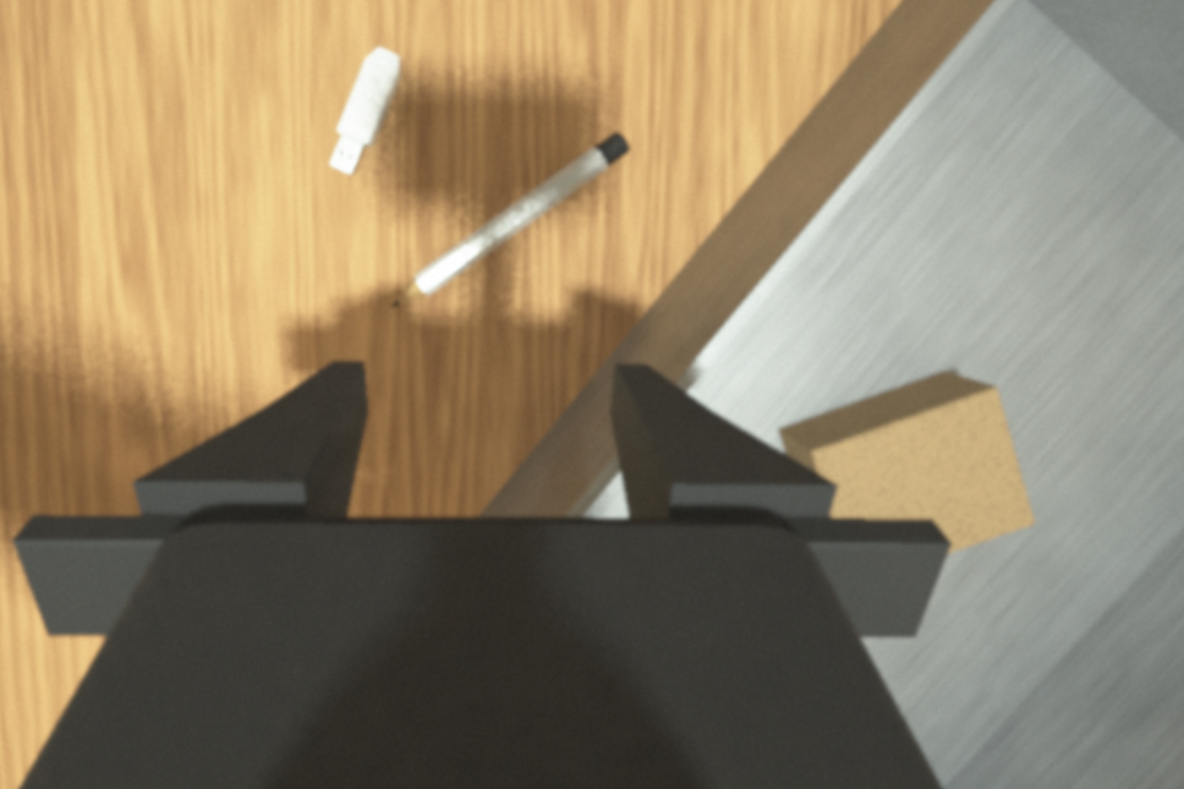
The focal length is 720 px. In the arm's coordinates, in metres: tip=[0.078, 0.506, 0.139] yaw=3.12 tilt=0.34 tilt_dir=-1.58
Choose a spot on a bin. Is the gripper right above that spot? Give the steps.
Bin: pixel (1038, 295)
Going straight down, the gripper lands at: (492, 320)
Offset right in the picture ≈ 0.209 m
Offset up in the picture ≈ 0.014 m
Picture right, in the arm's axes = (cos(yaw), sin(yaw)) = (cos(3.12), sin(3.12)) = (-1.000, 0.022)
Picture up, in the arm's axes = (-sin(yaw), cos(yaw)) = (-0.022, -1.000)
Move = offset right × picture right + offset up × picture up = 0.209 × (-1.000, 0.022) + 0.014 × (-0.022, -1.000) = (-0.209, -0.009) m
Goal = tip + move = (0.078, 0.506) + (-0.209, -0.009) = (-0.131, 0.497) m
Length of the move = √((-0.209)² + (-0.009)²) = 0.209 m
Lined up (within 0.02 m)? 0.209 ≥ 0.02, so no
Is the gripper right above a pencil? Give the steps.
Pencil: pixel (516, 218)
Going straight down, the gripper lands at: (492, 320)
Offset right in the picture ≈ 0.008 m
Offset up in the picture ≈ 0.039 m
Picture right, in the arm's axes = (cos(yaw), sin(yaw)) = (cos(3.12), sin(3.12)) = (-1.000, 0.022)
Picture up, in the arm's axes = (-sin(yaw), cos(yaw)) = (-0.022, -1.000)
Move = offset right × picture right + offset up × picture up = 0.008 × (-1.000, 0.022) + 0.039 × (-0.022, -1.000) = (-0.009, -0.039) m
Goal = tip + move = (0.078, 0.506) + (-0.009, -0.039) = (0.069, 0.467) m
Length of the move = √((-0.009)² + (-0.039)²) = 0.040 m
Lined up (within 0.02 m)? 0.040 ≥ 0.02, so no
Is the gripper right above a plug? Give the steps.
Plug: pixel (367, 107)
Going straight down, the gripper lands at: (492, 320)
Offset right in the picture ≈ -0.046 m
Offset up in the picture ≈ 0.077 m
Picture right, in the arm's axes = (cos(yaw), sin(yaw)) = (cos(3.12), sin(3.12)) = (-1.000, 0.022)
Picture up, in the arm's axes = (-sin(yaw), cos(yaw)) = (-0.022, -1.000)
Move = offset right × picture right + offset up × picture up = -0.046 × (-1.000, 0.022) + 0.077 × (-0.022, -1.000) = (0.044, -0.078) m
Goal = tip + move = (0.078, 0.506) + (0.044, -0.078) = (0.122, 0.428) m
Length of the move = √(0.044² + (-0.078)²) = 0.090 m
Lined up (within 0.02 m)? 0.090 ≥ 0.02, so no
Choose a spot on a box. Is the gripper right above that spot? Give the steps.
Box: pixel (920, 457)
Going straight down, the gripper lands at: (492, 320)
Offset right in the picture ≈ 0.150 m
Offset up in the picture ≈ -0.042 m
Picture right, in the arm's axes = (cos(yaw), sin(yaw)) = (cos(3.12), sin(3.12)) = (-1.000, 0.022)
Picture up, in the arm's axes = (-sin(yaw), cos(yaw)) = (-0.022, -1.000)
Move = offset right × picture right + offset up × picture up = 0.150 × (-1.000, 0.022) + (-0.042) × (-0.022, -1.000) = (-0.149, 0.045) m
Goal = tip + move = (0.078, 0.506) + (-0.149, 0.045) = (-0.071, 0.551) m
Length of the move = √((-0.149)² + 0.045²) = 0.156 m
Lined up (within 0.02 m)? 0.156 ≥ 0.02, so no
